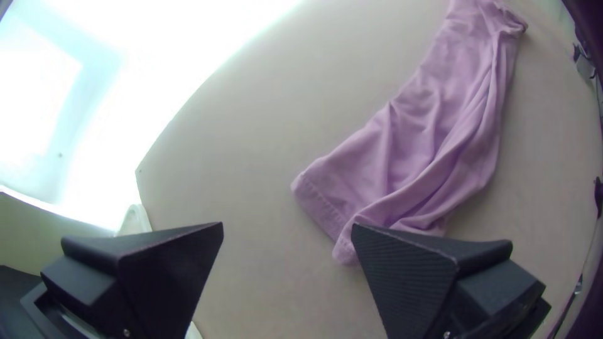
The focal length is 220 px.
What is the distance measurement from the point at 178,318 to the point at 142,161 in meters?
0.466

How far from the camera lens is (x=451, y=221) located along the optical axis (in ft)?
0.541

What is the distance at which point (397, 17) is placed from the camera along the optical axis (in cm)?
26.6

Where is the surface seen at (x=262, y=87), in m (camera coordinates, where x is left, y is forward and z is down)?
(0.038, 0.326, -0.137)

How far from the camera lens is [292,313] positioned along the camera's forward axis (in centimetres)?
20.0

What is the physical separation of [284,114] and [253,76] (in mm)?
118

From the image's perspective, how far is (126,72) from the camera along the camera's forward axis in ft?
1.235

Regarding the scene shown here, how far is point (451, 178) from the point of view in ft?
0.515

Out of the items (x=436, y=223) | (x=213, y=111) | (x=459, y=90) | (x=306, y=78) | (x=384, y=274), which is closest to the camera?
(x=384, y=274)

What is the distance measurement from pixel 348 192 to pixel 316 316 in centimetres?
13.6

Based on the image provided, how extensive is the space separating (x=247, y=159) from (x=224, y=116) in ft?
0.338

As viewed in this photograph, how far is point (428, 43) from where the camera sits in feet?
0.753

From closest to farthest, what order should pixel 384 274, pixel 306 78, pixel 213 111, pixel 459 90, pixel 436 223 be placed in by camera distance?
pixel 384 274
pixel 436 223
pixel 459 90
pixel 306 78
pixel 213 111

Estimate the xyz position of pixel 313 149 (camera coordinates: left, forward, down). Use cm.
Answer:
(-3.2, 25.4, -2.9)

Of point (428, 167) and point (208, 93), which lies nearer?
point (428, 167)

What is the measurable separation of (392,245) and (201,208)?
0.279 meters

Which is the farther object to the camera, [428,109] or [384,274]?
[428,109]

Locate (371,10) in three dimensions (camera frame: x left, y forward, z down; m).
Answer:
(-0.158, 0.294, -0.301)

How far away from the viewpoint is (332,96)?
0.876 feet

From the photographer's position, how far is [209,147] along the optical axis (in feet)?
1.081

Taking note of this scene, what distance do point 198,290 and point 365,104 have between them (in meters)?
0.253

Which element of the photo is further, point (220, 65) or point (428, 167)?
point (220, 65)

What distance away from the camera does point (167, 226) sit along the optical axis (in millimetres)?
317
